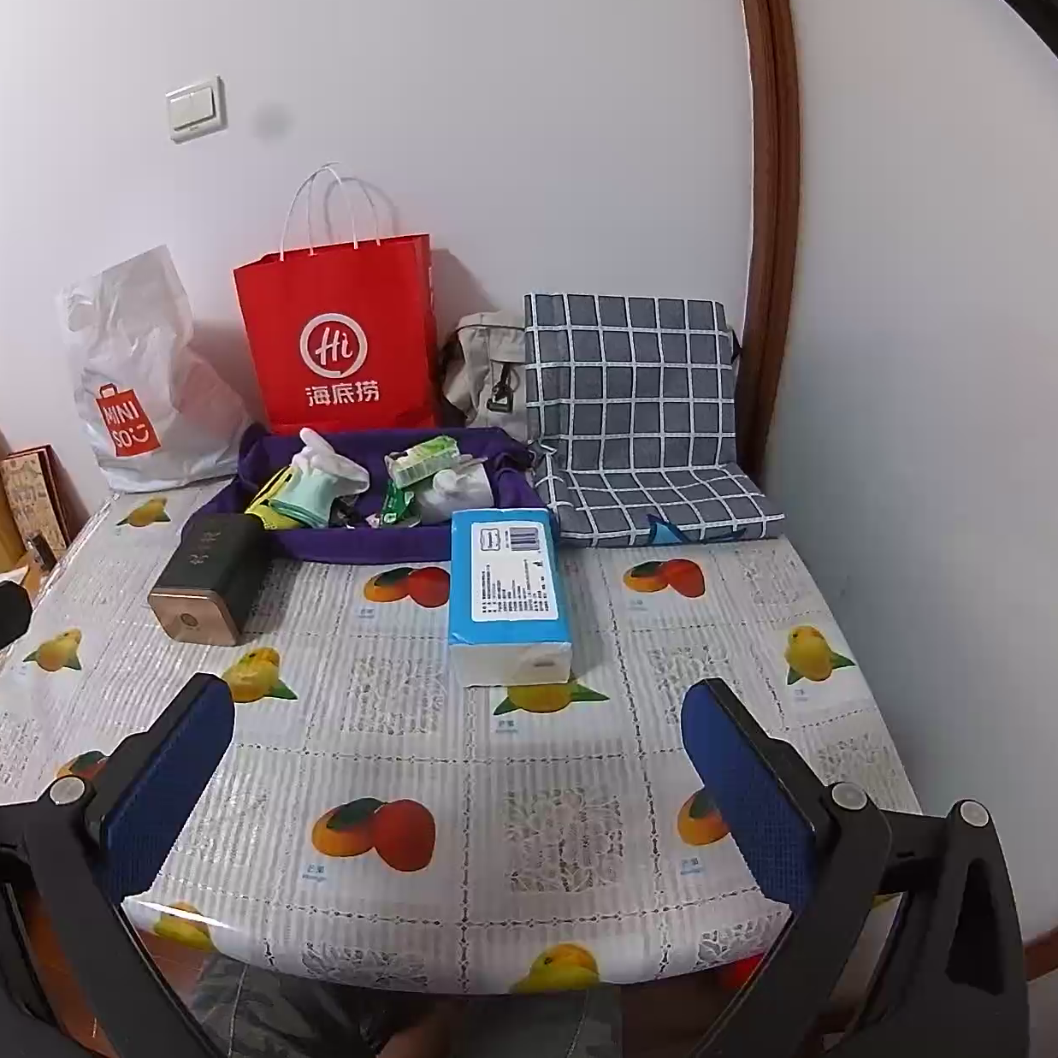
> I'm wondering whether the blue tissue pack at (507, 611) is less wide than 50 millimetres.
No
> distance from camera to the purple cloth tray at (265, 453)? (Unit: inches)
Close to 27 inches.
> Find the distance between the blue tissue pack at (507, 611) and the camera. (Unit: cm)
Maybe 39 centimetres.
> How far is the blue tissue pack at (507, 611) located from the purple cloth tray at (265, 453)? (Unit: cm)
Roughly 44 centimetres.
